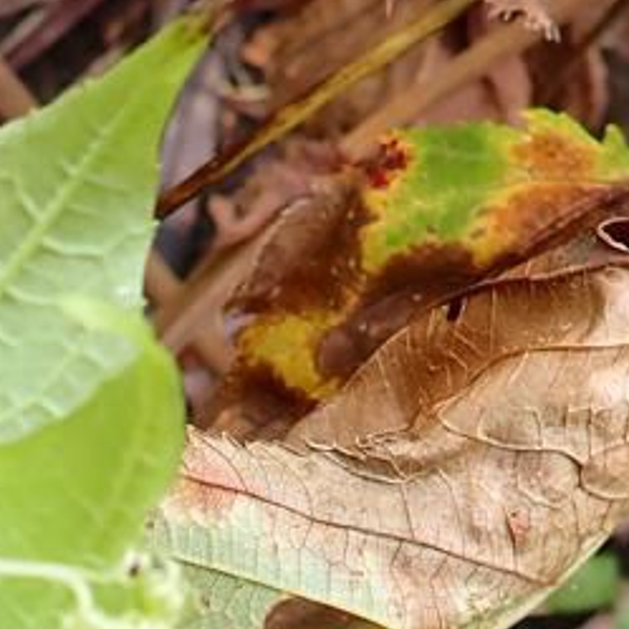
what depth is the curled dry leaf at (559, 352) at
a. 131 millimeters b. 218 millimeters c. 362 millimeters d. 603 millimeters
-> b.
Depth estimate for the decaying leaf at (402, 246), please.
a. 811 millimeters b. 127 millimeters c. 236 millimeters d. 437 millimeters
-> c.
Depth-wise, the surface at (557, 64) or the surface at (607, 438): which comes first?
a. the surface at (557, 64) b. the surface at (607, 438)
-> b.
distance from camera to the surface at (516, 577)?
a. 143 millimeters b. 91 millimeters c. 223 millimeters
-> c.
